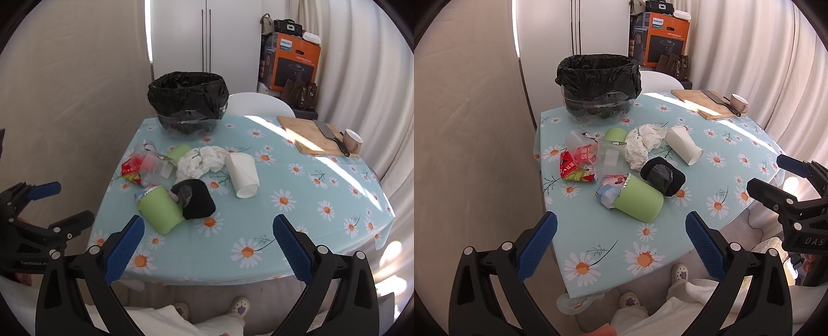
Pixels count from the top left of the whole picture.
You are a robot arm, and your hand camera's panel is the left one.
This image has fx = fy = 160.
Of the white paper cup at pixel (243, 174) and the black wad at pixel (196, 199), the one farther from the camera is the white paper cup.
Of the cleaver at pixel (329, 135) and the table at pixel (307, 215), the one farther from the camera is the cleaver.
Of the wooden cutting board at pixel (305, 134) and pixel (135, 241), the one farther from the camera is the wooden cutting board at pixel (305, 134).
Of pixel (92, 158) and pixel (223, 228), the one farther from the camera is pixel (92, 158).
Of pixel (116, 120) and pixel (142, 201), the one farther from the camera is pixel (116, 120).
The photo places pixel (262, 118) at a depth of 63.7 cm.
